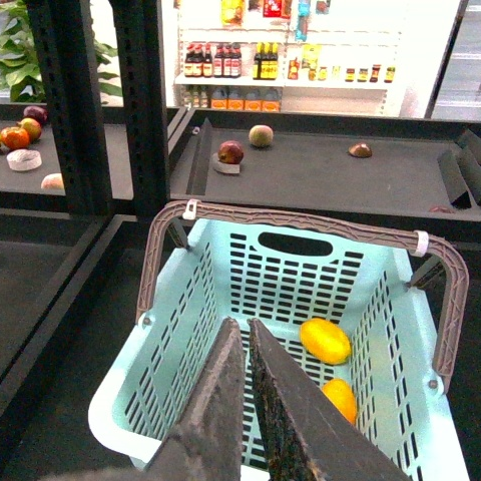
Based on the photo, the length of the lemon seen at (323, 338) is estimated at 0.078 m.
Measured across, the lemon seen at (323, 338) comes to 0.054 m.
